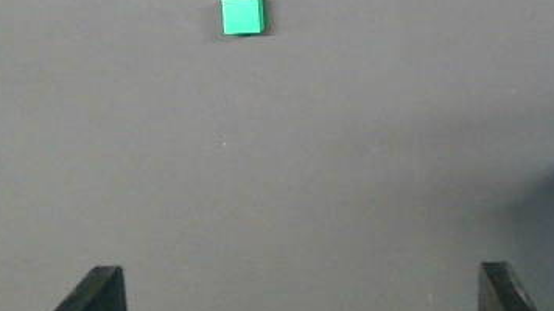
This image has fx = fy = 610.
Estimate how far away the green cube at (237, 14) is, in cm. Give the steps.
True size ≈ 4.1 cm
Edge pixels: (222, 16), (264, 13)
Apparent size = sqrt((264 - 222)^2 + (16 - 13)^2) = 42 px
Distance = focal length * true size / apparent size = 610 * 4.1 / 42 = 59.5 cm
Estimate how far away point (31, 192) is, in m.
0.66
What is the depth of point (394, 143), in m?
0.65
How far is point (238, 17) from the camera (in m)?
0.59
